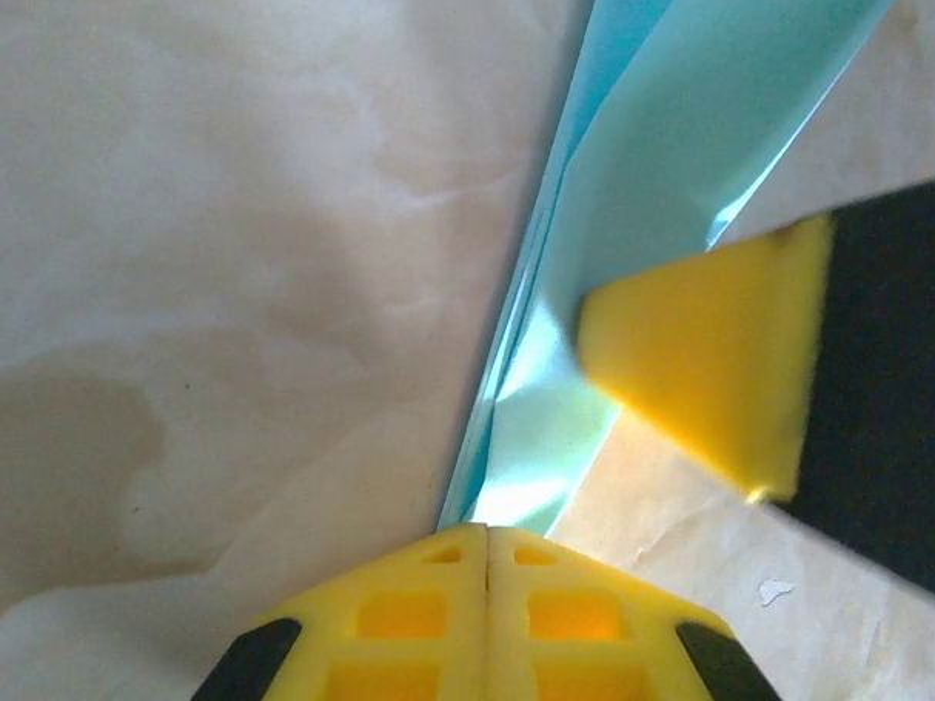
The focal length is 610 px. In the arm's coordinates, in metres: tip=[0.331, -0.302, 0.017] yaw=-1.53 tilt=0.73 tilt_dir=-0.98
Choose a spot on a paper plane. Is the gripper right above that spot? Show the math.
Paper plane: at (693, 117)
Spot straight below the gripper: (477, 551)
Error right in the picture ≈ 0.046 m
Error up in the picture ≈ 0.073 m
Picture right, in the arm's axes = (cos(yaw), sin(yaw)) = (cos(-1.53), sin(-1.53)) = (0.041, -0.999)
Picture up, in the arm's axes = (-sin(yaw), cos(yaw)) = (0.999, 0.041)
Move = error right × picture right + error up × picture up = 0.046 × (0.041, -0.999) + 0.073 × (0.999, 0.041) = (0.075, -0.043) m
Target = tip + move = (0.331, -0.302) + (0.075, -0.043) = (0.406, -0.345) m
Length of the move = √(0.075² + (-0.043)²) = 0.086 m
Lined up (within 0.02 m)? 0.086 ≥ 0.02, so no
